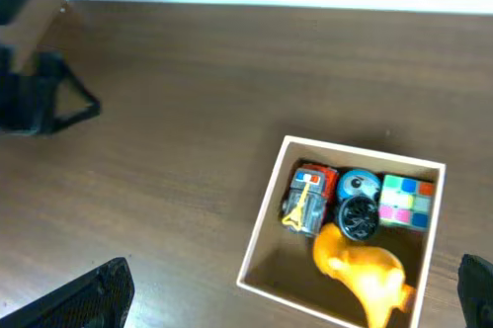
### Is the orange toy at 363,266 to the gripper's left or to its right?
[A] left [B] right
B

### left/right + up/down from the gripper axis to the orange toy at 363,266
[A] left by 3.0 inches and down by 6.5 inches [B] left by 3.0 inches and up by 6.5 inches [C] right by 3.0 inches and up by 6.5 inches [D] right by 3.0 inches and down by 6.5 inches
D

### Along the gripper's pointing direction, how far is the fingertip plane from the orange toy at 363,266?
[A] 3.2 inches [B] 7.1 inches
B

